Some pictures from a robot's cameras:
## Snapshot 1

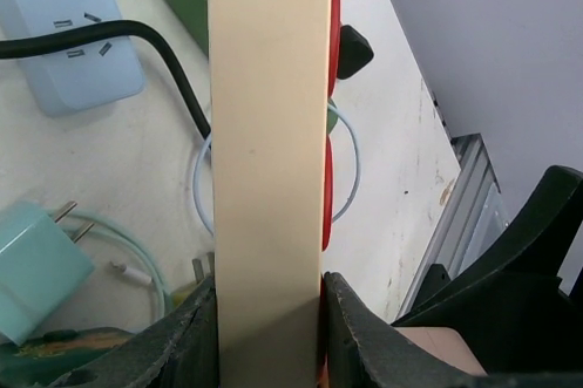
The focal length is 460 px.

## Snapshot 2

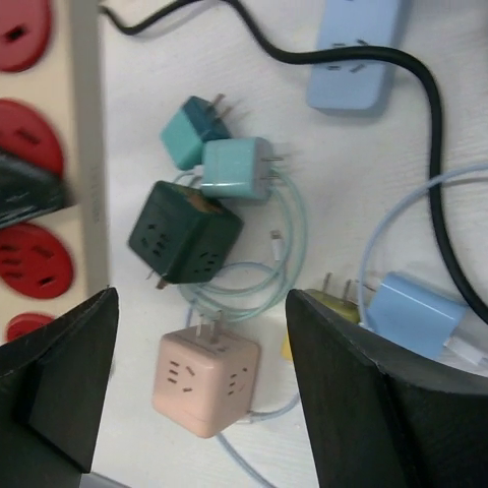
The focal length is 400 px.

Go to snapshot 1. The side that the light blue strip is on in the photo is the left.
